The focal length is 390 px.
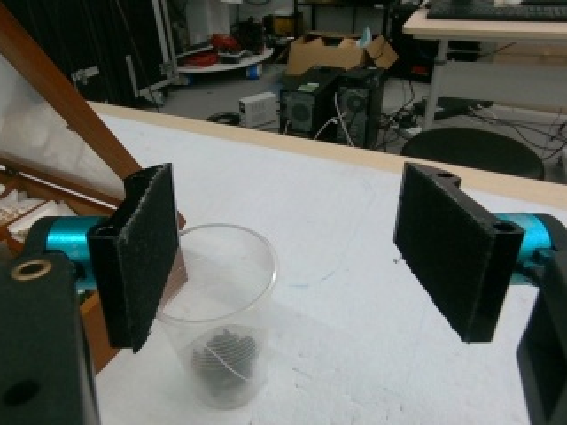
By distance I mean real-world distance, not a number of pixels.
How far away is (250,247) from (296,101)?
4.979 feet

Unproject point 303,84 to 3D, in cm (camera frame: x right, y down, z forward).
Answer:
(8.6, -56.0, 168.6)

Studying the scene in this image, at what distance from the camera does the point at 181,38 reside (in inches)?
111.47

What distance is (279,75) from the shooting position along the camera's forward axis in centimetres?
295.2

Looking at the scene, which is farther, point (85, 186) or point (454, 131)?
point (454, 131)

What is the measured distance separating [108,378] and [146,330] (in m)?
0.196

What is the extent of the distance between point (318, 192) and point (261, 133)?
0.189 meters

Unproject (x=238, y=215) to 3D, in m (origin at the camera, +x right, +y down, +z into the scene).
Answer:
(-0.045, 0.003, 0.381)

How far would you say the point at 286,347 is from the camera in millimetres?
260

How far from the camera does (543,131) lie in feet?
6.629

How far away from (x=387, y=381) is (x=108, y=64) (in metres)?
2.292

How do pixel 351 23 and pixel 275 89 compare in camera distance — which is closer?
pixel 275 89

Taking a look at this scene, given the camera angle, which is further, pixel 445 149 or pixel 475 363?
pixel 445 149

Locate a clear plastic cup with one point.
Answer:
(224,314)

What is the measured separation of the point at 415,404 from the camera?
0.750ft

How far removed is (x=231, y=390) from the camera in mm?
211

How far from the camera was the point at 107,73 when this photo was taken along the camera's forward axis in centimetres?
206.4

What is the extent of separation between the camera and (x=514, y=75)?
158.0cm
